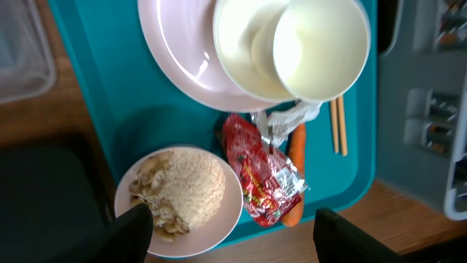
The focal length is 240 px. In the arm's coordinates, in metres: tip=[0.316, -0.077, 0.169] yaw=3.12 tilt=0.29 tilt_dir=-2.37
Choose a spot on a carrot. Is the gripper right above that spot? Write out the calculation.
Carrot: pixel (290, 219)
Spot straight below the gripper: (200, 125)
Offset right in the image ≈ 0.100 m
Offset up in the image ≈ -0.112 m
Image right, in the arm's axes = (cos(yaw), sin(yaw)) = (cos(3.12), sin(3.12)) = (-1.000, 0.022)
Image up, in the arm's axes = (-sin(yaw), cos(yaw)) = (-0.022, -1.000)
Move = offset right × image right + offset up × image up = 0.100 × (-1.000, 0.022) + (-0.112) × (-0.022, -1.000) = (-0.098, 0.114) m
Goal = tip + move = (0.316, -0.077) + (-0.098, 0.114) = (0.218, 0.037) m
Length of the move = √((-0.098)² + 0.114²) = 0.150 m
Lined up (within 0.02 m)? 0.150 ≥ 0.02, so no
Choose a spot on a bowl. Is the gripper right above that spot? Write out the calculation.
Bowl: pixel (192, 244)
Spot straight below the gripper: (200, 125)
Offset right in the image ≈ -0.015 m
Offset up in the image ≈ -0.125 m
Image right, in the arm's axes = (cos(yaw), sin(yaw)) = (cos(3.12), sin(3.12)) = (-1.000, 0.022)
Image up, in the arm's axes = (-sin(yaw), cos(yaw)) = (-0.022, -1.000)
Move = offset right × image right + offset up × image up = -0.015 × (-1.000, 0.022) + (-0.125) × (-0.022, -1.000) = (0.018, 0.125) m
Goal = tip + move = (0.316, -0.077) + (0.018, 0.125) = (0.334, 0.048) m
Length of the move = √(0.018² + 0.125²) = 0.126 m
Lined up (within 0.02 m)? 0.126 ≥ 0.02, so no
